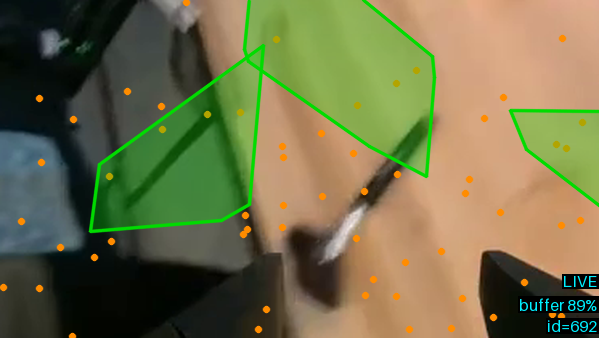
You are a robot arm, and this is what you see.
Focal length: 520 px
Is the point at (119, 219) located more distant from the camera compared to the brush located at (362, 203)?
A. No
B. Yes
B
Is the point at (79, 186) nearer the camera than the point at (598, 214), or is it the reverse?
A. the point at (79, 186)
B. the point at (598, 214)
B
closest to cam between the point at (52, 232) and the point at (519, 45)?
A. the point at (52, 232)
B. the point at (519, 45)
B
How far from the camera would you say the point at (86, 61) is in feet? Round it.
2 ft
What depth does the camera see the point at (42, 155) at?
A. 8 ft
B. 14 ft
A
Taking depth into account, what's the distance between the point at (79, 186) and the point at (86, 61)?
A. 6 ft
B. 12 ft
A
